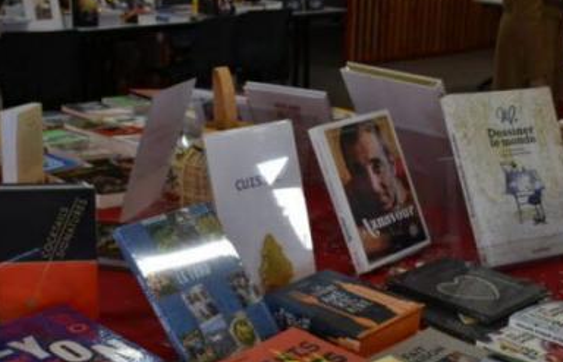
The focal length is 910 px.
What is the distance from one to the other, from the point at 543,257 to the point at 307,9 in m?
5.13

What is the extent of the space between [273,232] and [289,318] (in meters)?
0.21

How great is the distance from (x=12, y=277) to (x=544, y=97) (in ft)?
3.74

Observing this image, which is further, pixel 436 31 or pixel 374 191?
pixel 436 31

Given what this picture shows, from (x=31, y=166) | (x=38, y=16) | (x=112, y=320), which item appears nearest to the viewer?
(x=112, y=320)

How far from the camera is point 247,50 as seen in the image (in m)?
5.89

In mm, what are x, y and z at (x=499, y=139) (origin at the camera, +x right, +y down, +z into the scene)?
(441, -84, 1827)

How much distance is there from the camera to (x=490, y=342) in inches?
53.2

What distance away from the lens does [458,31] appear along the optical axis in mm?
10590

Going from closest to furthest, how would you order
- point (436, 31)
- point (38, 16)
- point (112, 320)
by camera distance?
1. point (112, 320)
2. point (38, 16)
3. point (436, 31)

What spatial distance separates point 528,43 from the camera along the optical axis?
373 cm

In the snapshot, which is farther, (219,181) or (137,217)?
(137,217)

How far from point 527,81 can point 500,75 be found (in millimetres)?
138

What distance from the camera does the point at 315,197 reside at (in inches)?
85.1

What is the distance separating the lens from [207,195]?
181cm

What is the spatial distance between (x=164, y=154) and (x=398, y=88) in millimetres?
526

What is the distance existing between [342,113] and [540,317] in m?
0.93

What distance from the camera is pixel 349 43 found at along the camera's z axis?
9233 mm

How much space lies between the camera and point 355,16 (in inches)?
364

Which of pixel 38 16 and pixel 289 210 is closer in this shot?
pixel 289 210

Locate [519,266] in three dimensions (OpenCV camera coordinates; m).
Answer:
(0.48, 0.17, 1.80)

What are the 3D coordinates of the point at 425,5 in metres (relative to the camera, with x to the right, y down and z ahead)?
(1.60, -1.95, 10.10)

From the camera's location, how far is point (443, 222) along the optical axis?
78.0 inches
